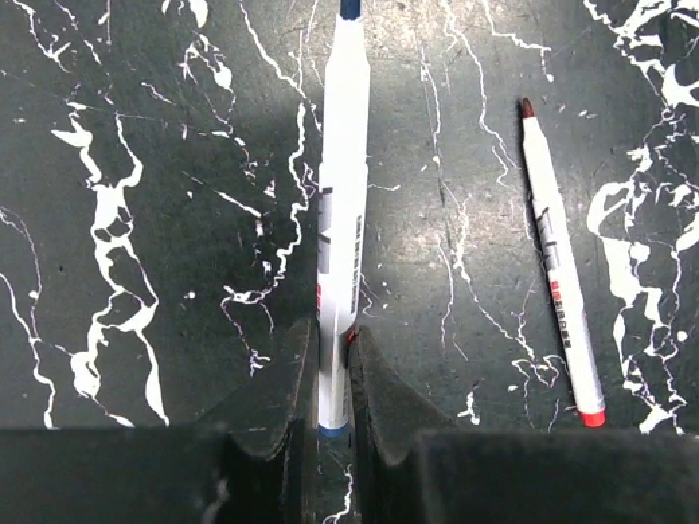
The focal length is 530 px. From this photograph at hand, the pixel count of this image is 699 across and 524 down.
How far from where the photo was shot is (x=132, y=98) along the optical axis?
0.182 m

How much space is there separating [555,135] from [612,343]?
0.292 feet

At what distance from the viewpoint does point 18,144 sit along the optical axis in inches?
7.27

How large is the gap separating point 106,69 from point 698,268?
232 millimetres

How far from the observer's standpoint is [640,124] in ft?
0.623

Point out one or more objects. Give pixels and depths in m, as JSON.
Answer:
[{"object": "blue-tipped pen", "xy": [346, 186], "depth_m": 0.107}]

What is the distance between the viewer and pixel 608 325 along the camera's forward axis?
0.213 meters

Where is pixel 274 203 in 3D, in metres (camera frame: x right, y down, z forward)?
(-0.027, -0.021, 0.194)

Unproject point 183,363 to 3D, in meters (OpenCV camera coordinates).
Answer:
(-0.067, 0.041, 0.212)

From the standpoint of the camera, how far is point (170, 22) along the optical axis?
0.574ft

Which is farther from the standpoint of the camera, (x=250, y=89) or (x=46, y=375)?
(x=46, y=375)

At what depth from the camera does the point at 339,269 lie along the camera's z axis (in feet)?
0.399

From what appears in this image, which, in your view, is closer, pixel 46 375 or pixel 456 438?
pixel 456 438

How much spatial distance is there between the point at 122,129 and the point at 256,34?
2.26 inches

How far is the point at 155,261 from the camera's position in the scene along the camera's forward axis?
0.199 m

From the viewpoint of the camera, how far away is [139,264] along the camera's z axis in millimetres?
199

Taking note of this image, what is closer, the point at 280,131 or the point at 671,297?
the point at 280,131

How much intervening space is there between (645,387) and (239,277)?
0.175m
